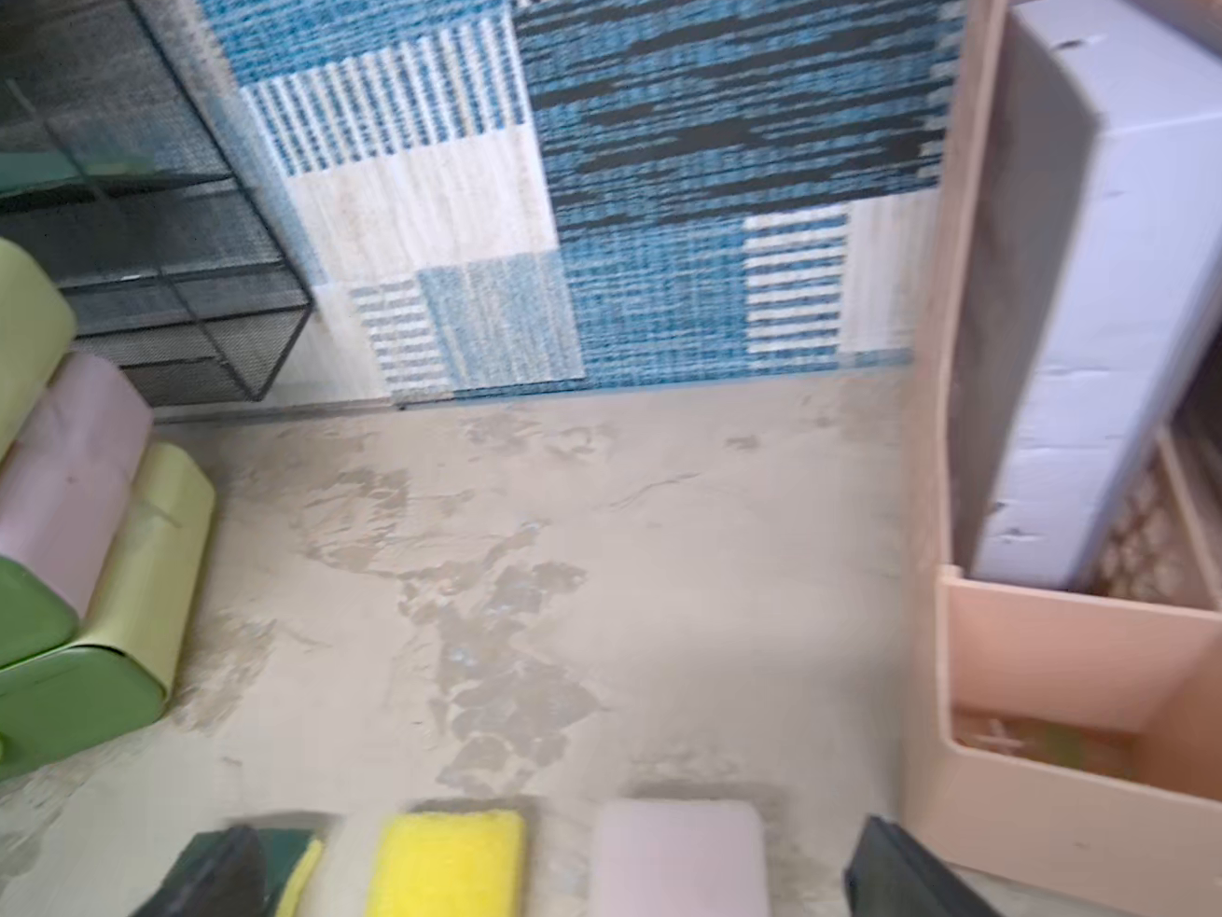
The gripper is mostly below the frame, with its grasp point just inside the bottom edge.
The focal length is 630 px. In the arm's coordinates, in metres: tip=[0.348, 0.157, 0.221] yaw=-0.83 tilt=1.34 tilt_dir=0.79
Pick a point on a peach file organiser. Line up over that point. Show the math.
Peach file organiser: pixel (1131, 736)
Where the gripper would land: below the image
Gap right in the image ≈ 0.199 m
Gap up in the image ≈ 0.104 m
Image right, in the arm's axes = (cos(yaw), sin(yaw)) = (cos(-0.83), sin(-0.83)) = (0.675, -0.738)
Image up, in the arm's axes = (-sin(yaw), cos(yaw)) = (0.738, 0.675)
Move = gap right × image right + gap up × image up = 0.199 × (0.675, -0.738) + 0.104 × (0.738, 0.675) = (0.211, -0.077) m
New position = tip + move = (0.348, 0.157) + (0.211, -0.077) = (0.559, 0.080) m
Length of the move = √(0.211² + (-0.077)²) = 0.225 m
Already lined up (within 0.02 m)? 0.225 ≥ 0.02, so no
